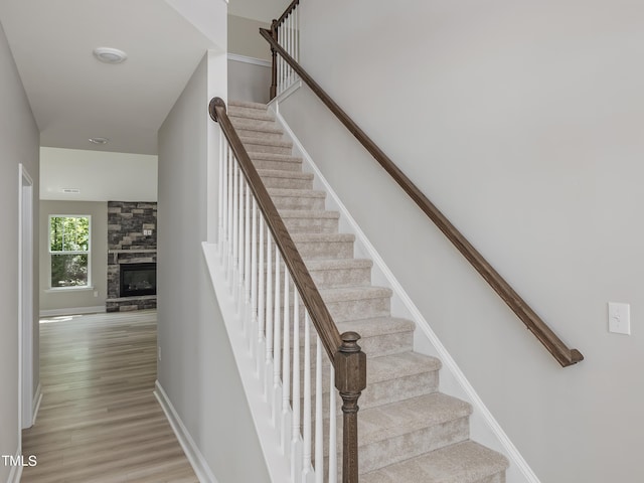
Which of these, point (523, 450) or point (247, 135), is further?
point (247, 135)

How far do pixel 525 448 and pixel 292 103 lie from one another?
3.49m

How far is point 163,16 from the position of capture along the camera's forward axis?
2.24 metres

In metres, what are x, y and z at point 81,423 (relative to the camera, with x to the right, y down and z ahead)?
(-2.01, 1.51, 3.56)

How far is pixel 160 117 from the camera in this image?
3.84 meters

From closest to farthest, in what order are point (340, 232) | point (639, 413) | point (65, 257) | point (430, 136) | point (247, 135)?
point (639, 413), point (430, 136), point (340, 232), point (247, 135), point (65, 257)

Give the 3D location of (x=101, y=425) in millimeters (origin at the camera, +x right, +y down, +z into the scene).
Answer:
(-1824, 1516, 3529)

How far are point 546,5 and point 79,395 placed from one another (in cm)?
483

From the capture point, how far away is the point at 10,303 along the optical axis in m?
2.52

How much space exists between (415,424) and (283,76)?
3750mm

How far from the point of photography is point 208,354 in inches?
101

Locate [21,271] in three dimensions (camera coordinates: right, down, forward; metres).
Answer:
(-2.25, 0.22, 3.21)

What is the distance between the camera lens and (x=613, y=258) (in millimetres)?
1676

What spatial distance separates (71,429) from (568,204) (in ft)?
12.6

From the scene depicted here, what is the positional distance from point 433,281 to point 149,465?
2249mm

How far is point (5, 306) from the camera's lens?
237cm

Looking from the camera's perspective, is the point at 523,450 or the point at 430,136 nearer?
the point at 523,450

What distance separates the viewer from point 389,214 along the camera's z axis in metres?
2.90

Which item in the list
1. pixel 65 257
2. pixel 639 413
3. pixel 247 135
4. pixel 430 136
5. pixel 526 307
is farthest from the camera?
pixel 65 257

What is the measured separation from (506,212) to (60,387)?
4628 mm

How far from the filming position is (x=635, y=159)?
160cm

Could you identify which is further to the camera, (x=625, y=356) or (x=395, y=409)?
(x=395, y=409)

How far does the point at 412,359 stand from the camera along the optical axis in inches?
97.3
